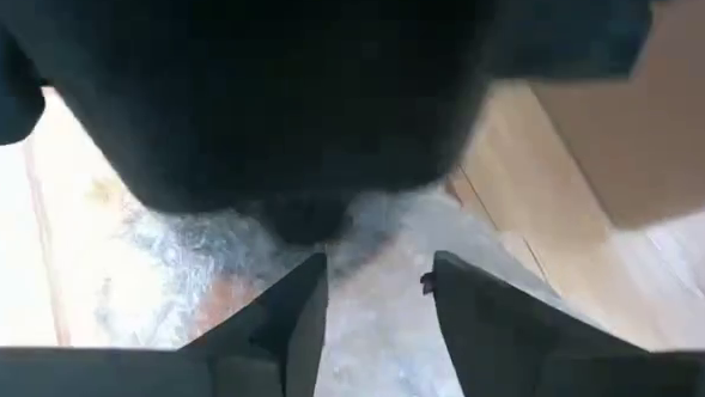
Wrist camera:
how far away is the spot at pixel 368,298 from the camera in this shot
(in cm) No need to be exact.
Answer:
21
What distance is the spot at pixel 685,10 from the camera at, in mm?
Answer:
166
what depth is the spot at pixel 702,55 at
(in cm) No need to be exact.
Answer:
17
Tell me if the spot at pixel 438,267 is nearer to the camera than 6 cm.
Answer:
No
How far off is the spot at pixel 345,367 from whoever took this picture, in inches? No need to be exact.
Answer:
8
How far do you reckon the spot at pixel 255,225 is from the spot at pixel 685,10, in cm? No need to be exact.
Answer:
22
